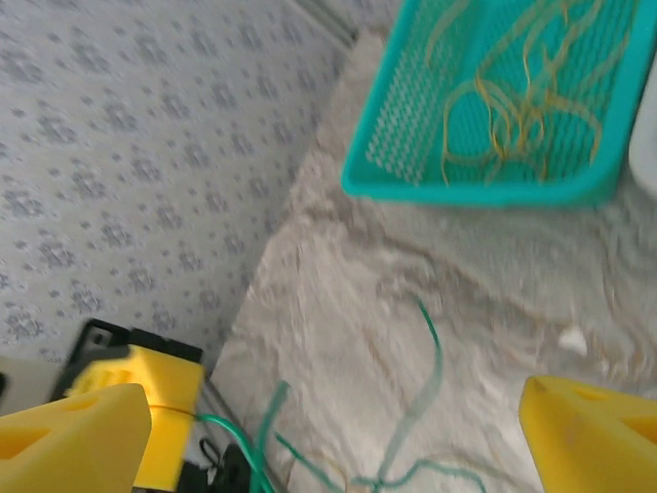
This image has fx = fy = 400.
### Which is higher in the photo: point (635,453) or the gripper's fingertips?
The gripper's fingertips

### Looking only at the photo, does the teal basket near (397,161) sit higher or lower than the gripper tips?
Higher

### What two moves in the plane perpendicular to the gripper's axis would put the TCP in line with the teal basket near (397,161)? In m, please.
Right: 0.078 meters / down: 0.035 meters

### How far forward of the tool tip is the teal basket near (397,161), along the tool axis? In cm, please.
38.6 centimeters

